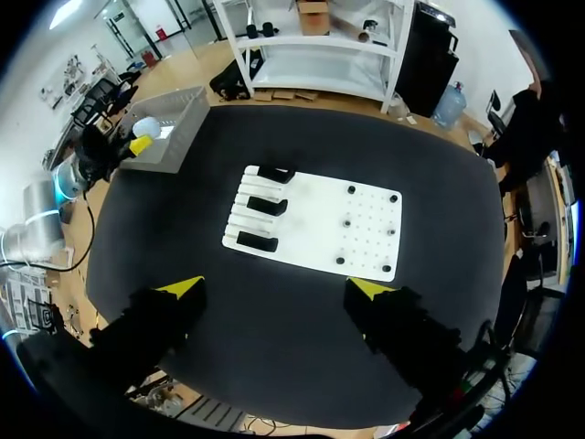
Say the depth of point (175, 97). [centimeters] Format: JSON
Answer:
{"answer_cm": 41.9}
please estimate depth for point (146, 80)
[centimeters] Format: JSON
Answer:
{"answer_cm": 217.4}
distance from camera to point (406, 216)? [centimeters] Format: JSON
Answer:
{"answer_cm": 29.3}
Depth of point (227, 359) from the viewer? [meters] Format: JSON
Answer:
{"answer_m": 0.260}
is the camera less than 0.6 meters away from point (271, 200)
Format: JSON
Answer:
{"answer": true}
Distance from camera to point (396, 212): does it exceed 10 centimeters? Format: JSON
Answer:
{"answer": true}
